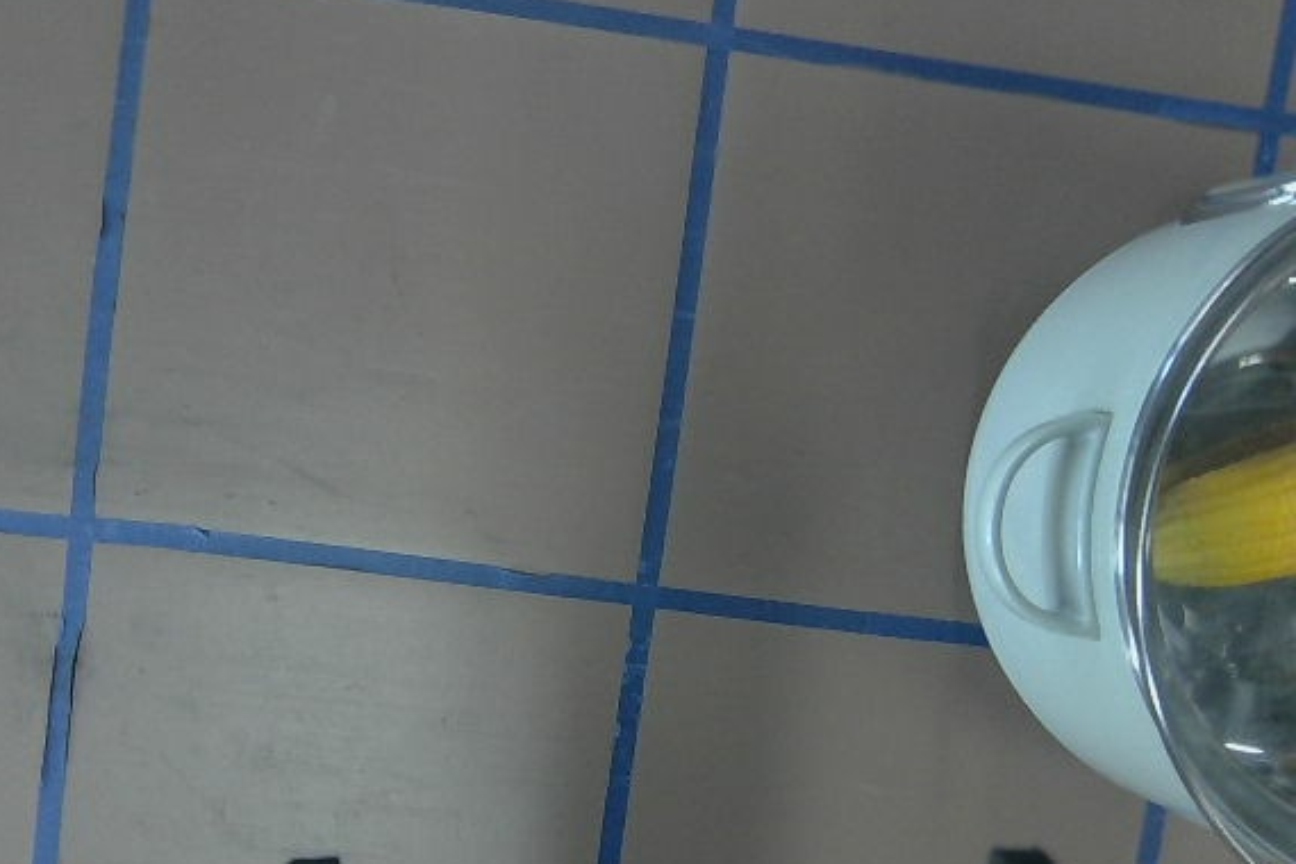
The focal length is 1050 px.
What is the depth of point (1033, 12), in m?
0.44
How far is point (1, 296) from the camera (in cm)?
43.1
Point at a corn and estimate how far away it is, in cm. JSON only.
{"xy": [1228, 519], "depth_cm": 38.0}
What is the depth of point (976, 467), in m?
0.42
